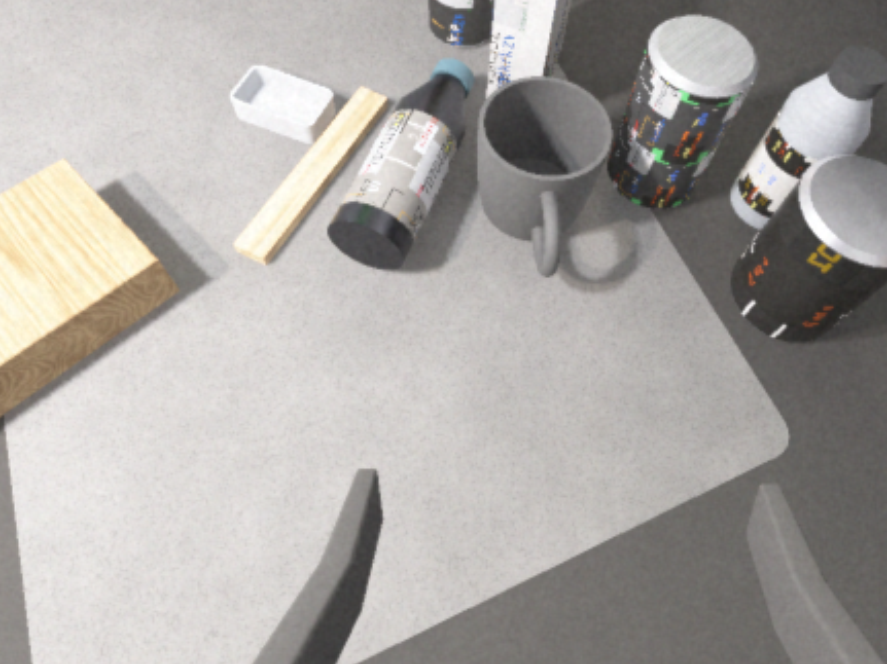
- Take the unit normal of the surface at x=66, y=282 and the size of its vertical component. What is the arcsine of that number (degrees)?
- 90°
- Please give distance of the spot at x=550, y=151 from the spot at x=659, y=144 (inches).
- 3.5 inches
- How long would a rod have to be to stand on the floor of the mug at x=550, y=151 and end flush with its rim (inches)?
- 2.9 inches
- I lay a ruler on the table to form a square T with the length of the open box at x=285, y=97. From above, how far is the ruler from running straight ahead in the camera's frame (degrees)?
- 23°
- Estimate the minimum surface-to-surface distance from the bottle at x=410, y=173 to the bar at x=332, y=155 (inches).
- 0.9 inches
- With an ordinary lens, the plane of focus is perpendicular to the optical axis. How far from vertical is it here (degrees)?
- 66°
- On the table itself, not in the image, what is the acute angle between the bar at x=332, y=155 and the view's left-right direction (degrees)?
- 63°
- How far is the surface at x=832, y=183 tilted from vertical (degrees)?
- 90°
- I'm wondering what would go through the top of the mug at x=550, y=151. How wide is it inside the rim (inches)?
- 3.0 inches
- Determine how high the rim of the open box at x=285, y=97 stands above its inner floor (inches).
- 0.7 inches
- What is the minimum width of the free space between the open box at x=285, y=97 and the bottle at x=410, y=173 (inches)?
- 2.0 inches
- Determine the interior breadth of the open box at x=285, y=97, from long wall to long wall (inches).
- 1.3 inches
